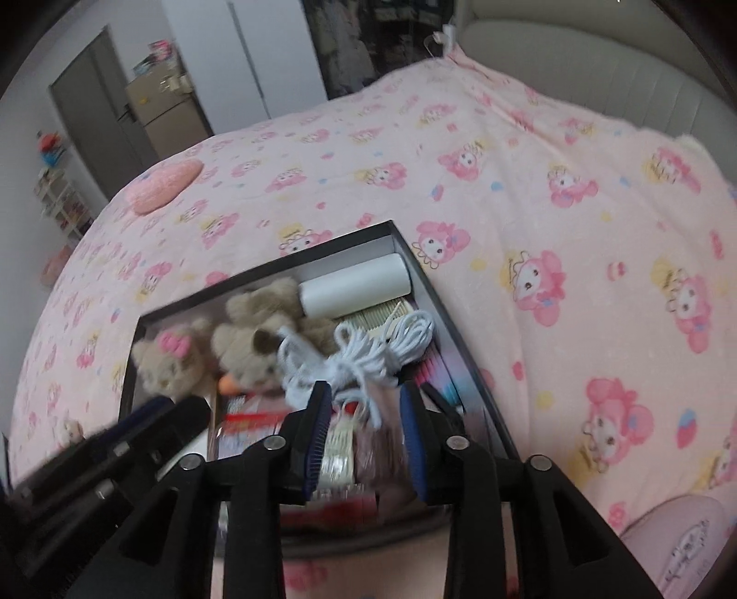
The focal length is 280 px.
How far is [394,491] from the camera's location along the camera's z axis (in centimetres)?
15.5

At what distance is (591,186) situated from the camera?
9.56 inches

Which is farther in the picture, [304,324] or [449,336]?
[304,324]

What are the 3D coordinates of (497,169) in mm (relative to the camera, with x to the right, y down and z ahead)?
(186, -205, 331)

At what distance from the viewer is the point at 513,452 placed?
124 mm

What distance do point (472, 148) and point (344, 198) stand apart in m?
0.228

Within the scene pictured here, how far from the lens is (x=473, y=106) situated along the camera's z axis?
44.0cm

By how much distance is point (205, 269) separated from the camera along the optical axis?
1.329ft

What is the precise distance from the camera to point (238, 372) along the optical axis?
8.07 inches

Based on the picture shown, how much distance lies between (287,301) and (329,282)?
0.042 metres

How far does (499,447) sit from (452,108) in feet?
1.987

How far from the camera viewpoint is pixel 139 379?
8.52 inches

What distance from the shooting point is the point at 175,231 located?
1.657ft

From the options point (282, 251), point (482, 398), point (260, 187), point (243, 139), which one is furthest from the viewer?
point (243, 139)

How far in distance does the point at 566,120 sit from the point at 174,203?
93.2 cm

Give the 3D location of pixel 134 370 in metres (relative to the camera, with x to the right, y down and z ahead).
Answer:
(-0.233, 0.056, 0.213)

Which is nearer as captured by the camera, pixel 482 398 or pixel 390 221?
pixel 482 398
